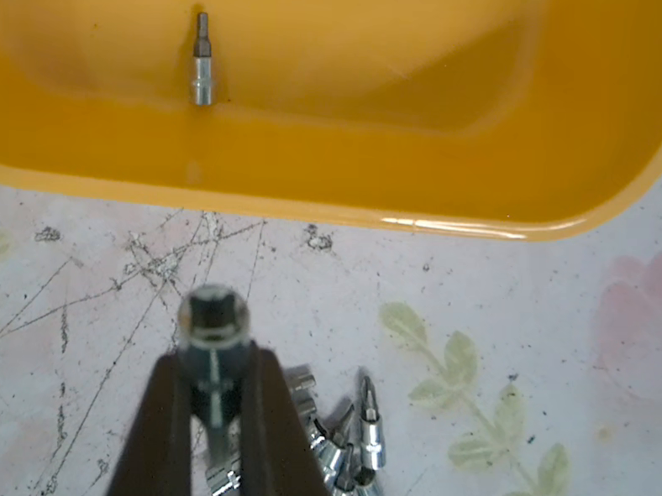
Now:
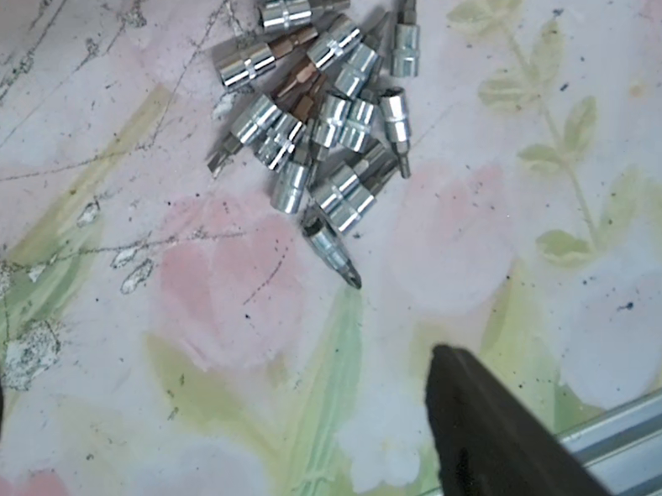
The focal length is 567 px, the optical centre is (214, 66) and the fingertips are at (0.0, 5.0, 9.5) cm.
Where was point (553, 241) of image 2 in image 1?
out of view
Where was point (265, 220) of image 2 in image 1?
out of view
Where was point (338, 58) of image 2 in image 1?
[310, 458]
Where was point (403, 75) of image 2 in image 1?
[370, 461]
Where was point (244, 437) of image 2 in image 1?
out of view
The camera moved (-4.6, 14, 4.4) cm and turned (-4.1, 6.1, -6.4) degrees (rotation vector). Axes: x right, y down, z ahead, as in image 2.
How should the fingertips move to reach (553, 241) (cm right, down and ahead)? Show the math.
Match in image 1: out of view, so can't triangulate
Depth by eye ≈ 23.8 cm
Right of the camera ≈ 14.3 cm
Down from the camera ≈ 6.9 cm
From the fingertips = (right, down, depth) - fingertips = (14.3, 6.9, 23.8) - (0.0, 5.0, 9.5) = (14.3, 1.9, 14.3) cm
Between the fingers? no
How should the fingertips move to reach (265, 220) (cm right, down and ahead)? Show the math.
Match in image 1: out of view, so can't triangulate
Depth by eye ≈ 21.9 cm
Right of the camera ≈ 2.0 cm
Down from the camera ≈ 5.6 cm
From the fingertips = (right, down, depth) - fingertips = (2.0, 5.6, 21.9) - (0.0, 5.0, 9.5) = (2.0, 0.6, 12.4) cm
Between the fingers? no
